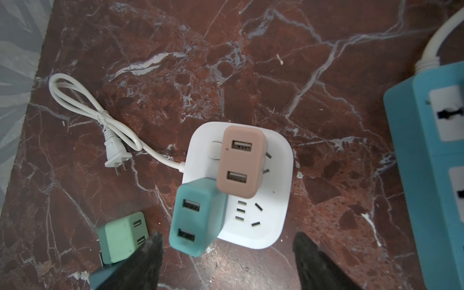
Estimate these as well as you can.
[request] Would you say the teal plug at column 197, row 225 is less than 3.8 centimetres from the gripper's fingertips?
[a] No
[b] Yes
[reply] b
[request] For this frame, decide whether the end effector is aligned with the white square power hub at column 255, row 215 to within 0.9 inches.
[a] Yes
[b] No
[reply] b
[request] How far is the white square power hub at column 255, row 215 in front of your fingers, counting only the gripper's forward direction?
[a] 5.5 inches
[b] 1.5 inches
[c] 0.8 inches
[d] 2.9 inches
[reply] b
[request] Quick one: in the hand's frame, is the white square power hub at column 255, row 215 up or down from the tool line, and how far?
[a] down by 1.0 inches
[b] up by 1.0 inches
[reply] a
